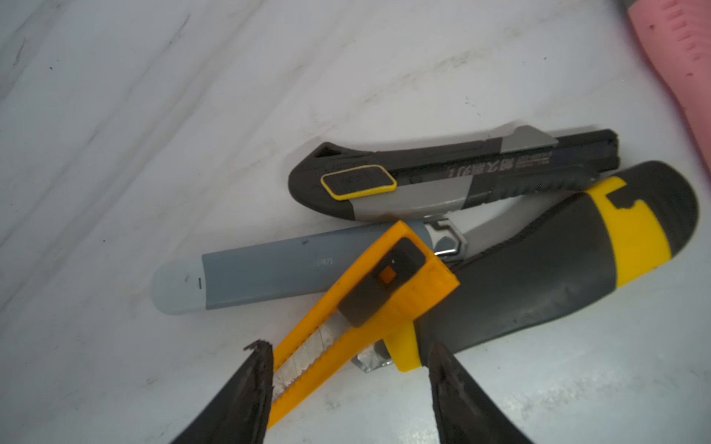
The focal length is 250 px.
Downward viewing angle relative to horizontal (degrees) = 82
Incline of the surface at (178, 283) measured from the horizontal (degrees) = 6
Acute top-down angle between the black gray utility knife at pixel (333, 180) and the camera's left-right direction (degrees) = 3
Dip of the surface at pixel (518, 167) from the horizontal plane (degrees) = 12
